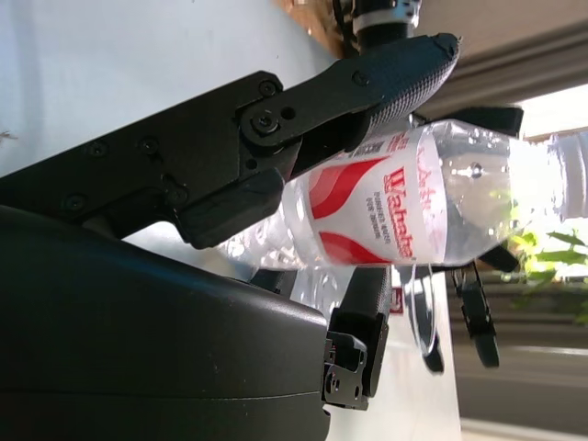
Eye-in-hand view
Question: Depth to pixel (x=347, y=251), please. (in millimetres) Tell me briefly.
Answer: 162 millimetres, roughly.

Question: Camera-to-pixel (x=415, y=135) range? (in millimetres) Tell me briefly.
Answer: Looks like 143 millimetres.

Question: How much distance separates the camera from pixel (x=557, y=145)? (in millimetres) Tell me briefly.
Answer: Close to 132 millimetres.

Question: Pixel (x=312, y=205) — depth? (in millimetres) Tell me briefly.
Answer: Somewhere near 157 millimetres.

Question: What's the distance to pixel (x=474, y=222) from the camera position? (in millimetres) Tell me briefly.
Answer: Around 138 millimetres.

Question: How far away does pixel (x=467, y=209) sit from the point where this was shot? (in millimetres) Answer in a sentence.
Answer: Its depth is about 136 millimetres.

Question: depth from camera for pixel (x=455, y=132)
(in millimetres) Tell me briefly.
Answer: Around 142 millimetres.

